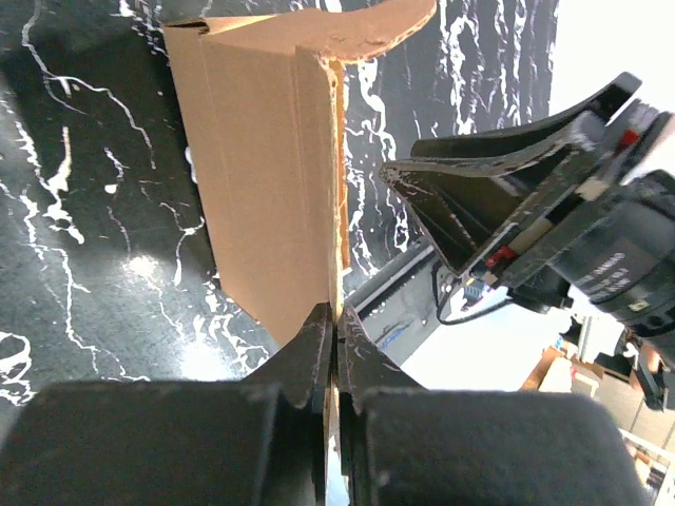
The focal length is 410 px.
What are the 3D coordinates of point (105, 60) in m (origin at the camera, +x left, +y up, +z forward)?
(0.126, 0.106, 0.220)

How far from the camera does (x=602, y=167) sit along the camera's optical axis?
160mm

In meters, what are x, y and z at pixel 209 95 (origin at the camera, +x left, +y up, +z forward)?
(0.064, 0.080, 0.201)

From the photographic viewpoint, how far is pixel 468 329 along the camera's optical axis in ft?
2.201

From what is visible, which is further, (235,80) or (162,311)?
(162,311)

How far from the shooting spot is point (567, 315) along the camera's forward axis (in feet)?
3.537

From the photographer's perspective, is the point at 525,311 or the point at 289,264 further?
the point at 525,311

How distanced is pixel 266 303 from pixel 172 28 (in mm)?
157

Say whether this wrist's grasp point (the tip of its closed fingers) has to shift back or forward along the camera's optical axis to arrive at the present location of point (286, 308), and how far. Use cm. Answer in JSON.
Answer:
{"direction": "forward", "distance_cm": 5.9}

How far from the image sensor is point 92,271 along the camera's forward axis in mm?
247

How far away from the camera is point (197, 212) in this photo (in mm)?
284

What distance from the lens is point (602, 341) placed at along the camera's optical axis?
4.494ft

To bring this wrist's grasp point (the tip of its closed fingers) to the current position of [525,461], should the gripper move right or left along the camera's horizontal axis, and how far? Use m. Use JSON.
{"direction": "right", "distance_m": 0.016}

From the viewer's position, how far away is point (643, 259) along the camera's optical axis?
0.177 m

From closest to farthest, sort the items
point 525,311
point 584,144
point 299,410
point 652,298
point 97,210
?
point 299,410 → point 584,144 → point 652,298 → point 97,210 → point 525,311

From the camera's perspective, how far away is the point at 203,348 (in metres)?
0.321

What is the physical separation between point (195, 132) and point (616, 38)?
65.2 cm

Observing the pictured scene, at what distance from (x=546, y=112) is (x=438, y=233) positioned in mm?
528

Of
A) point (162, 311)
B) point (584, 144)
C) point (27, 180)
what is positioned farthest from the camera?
point (162, 311)

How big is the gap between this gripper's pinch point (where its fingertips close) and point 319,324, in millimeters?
32

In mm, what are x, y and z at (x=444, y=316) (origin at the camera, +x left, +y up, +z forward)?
(-150, -85, 583)

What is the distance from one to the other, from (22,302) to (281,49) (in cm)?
20.2

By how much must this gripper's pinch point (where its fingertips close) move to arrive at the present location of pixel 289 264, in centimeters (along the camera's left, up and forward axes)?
(2.1, 1.6, 3.8)

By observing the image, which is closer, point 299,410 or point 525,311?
point 299,410

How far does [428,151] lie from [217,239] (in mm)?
150

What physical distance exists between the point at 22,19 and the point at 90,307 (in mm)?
155

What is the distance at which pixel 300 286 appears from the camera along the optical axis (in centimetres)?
18.4
